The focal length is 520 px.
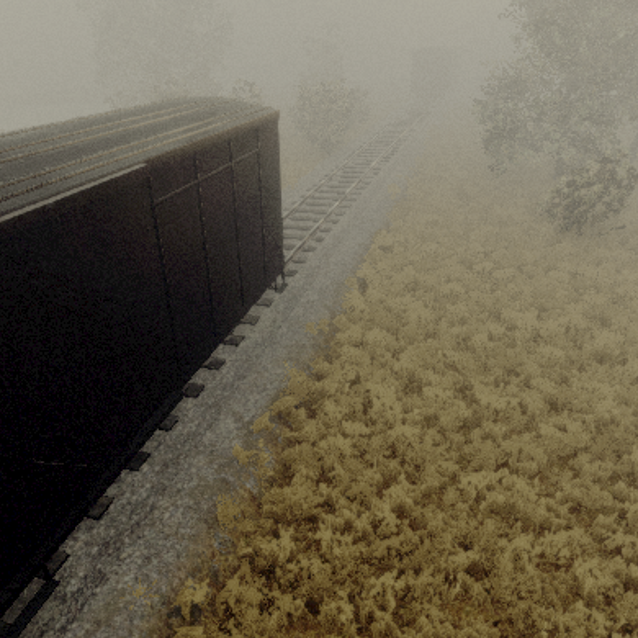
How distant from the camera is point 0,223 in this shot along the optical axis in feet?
15.0

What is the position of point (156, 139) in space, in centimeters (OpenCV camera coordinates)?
(-239, -262, 770)

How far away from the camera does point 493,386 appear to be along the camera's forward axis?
1082 cm

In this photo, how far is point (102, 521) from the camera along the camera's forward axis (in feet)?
24.7

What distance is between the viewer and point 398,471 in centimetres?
929

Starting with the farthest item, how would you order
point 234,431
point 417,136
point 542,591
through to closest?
point 417,136, point 234,431, point 542,591

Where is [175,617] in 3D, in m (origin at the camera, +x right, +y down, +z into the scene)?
(-1.86, 3.86, 6.59)

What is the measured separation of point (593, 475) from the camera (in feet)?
30.0

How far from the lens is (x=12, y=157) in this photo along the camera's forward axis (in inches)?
234

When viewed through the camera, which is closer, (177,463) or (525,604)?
(525,604)

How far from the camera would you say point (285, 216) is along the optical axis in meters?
20.1

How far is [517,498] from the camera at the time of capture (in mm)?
8420

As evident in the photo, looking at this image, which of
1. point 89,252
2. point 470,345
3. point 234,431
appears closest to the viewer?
point 89,252

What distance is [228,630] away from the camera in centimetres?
681

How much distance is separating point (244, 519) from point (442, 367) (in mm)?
5887

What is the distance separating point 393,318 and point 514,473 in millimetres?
5298

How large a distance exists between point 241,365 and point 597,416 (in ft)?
24.1

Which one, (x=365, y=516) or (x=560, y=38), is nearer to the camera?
(x=365, y=516)

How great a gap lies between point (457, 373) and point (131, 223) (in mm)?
7767
